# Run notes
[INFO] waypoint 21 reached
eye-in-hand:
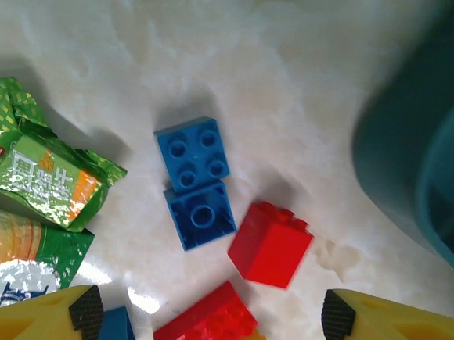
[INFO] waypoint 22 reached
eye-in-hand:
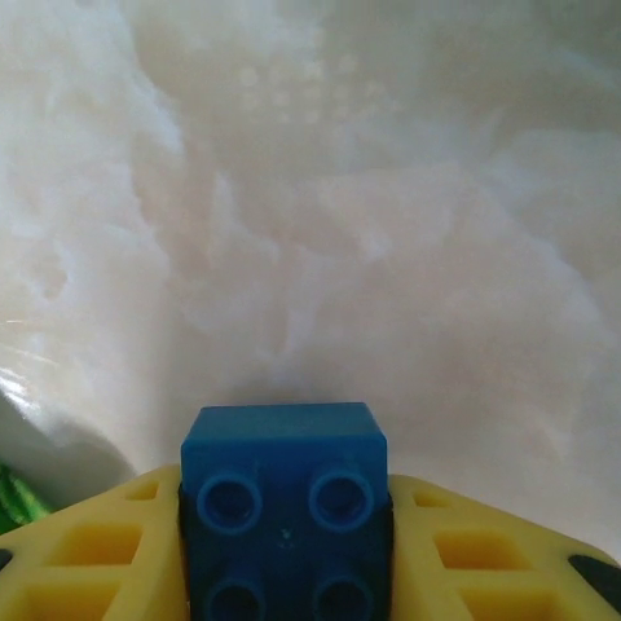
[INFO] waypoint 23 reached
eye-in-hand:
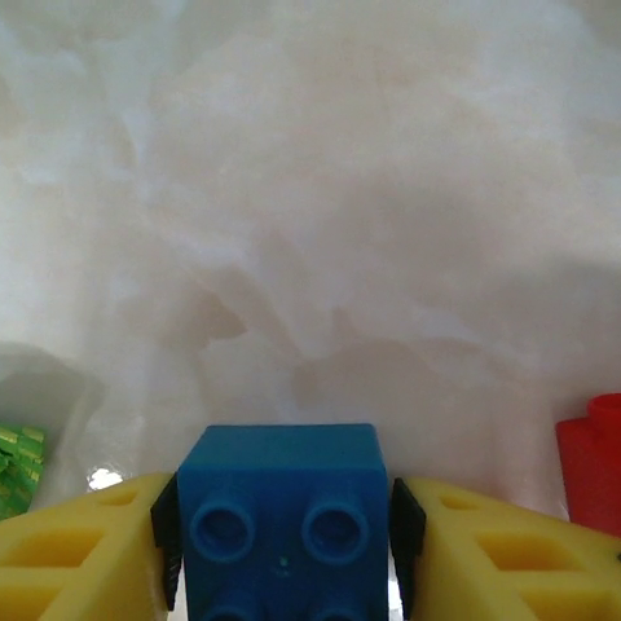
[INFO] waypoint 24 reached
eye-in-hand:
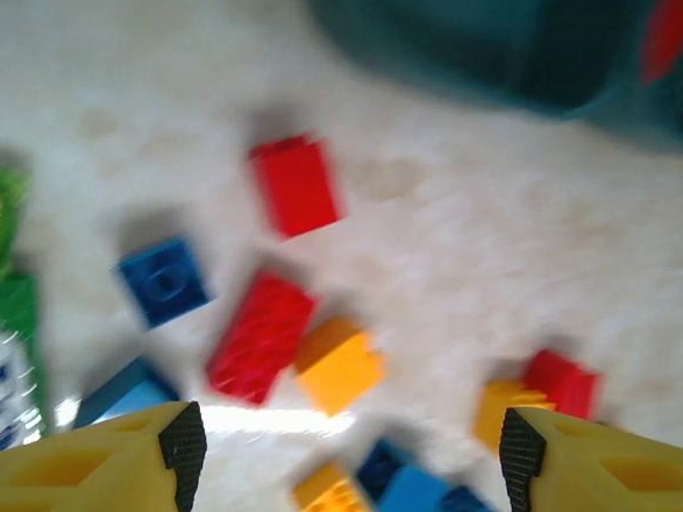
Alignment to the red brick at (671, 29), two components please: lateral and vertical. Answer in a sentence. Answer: In its own frame, the gripper should go toward the red brick at (671, 29) by 20.9 cm right and 7.7 cm up.
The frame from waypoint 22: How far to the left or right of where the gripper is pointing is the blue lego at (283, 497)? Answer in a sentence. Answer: Compared with the fingertips, the blue lego at (283, 497) sits off to the side by 0.1 cm left.
